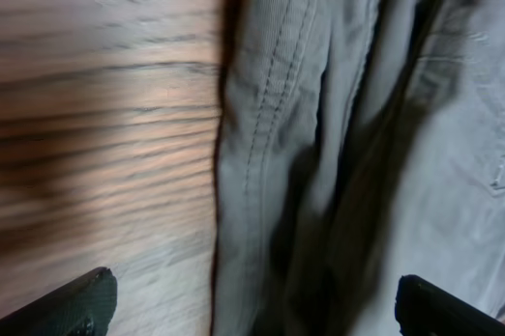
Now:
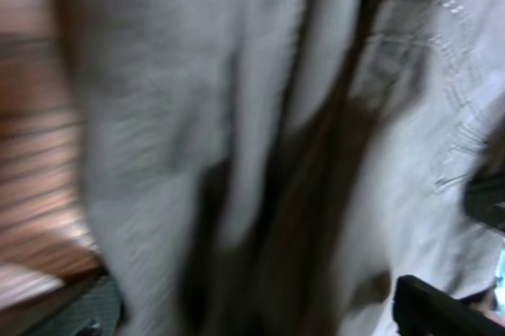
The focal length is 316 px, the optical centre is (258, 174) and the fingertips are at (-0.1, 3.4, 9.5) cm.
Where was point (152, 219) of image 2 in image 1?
[260, 182]
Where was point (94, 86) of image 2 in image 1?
[238, 89]
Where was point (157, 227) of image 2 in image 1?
[262, 188]
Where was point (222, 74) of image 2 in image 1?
[317, 84]
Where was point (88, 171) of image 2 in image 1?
[222, 148]
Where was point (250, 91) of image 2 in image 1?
[335, 95]
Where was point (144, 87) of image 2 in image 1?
[267, 90]
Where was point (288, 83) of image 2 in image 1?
[358, 92]
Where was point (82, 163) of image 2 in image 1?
[218, 144]
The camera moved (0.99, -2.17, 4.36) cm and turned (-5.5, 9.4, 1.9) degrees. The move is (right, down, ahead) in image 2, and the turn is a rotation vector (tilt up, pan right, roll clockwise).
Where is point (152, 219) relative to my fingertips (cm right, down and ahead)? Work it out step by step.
In image 1: (260, 182)
Lens distortion: small
Corrected for the turn = (260, 182) rotated by (5.5, -9.4, -1.9) degrees = (207, 152)
Disparity in y = 152 − 219 = -67 px
Pixels from centre = 152 − 174 = -22 px
Depth = (focal length × move down − pixels from centre × move ahead) / disparity = (316 × (-2.17) − (-22) × 4.36) / (-67) = (-685.72 − (-95.92)) / (-67) = -589.8 / (-67) = 8.8 cm
Right of the camera = (x − centre x) × depth / focal length = (152 − 258) × 8.8 / 316 = -3.0 cm
Down from the camera = (y − centre y) × depth / focal length = (219 − 174) × 8.8 / 316 = 1.3 cm
Offset = (right, down, depth) − fingertips = (-3.0, 1.3, 8.8) − (-0.1, 3.4, 9.5) = (-2.9, -2.1, -0.7) cm
Would the fingertips close on that exact spot? no
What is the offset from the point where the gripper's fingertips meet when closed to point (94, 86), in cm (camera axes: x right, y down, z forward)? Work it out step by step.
In image 1: (238, 89)
Lens distortion: small
Corrected for the turn = (238, 89) rotated by (5.5, -9.4, -1.9) degrees = (180, 54)
Disparity in x = 180 − 94 = 86 px
Pixels from centre = 180 − 258 = -78 px
Depth = (focal length × move right − pixels from centre × move ahead) / disparity = (316 × 0.99 − (-78) × 4.36) / 86 = (312.84 − (-340.08)) / 86 = 652.92 / 86 = 7.6 cm
Right of the camera = (x − centre x) × depth / focal length = (94 − 258) × 7.6 / 316 = -3.9 cm
Down from the camera = (y − centre y) × depth / focal length = (86 − 174) × 7.6 / 316 = -2.1 cm
Offset = (right, down, depth) − fingertips = (-3.9, -2.1, 7.6) − (-0.1, 3.4, 9.5) = (-3.8, -5.5, -1.9) cm
Would the fingertips close on that exact spot? no
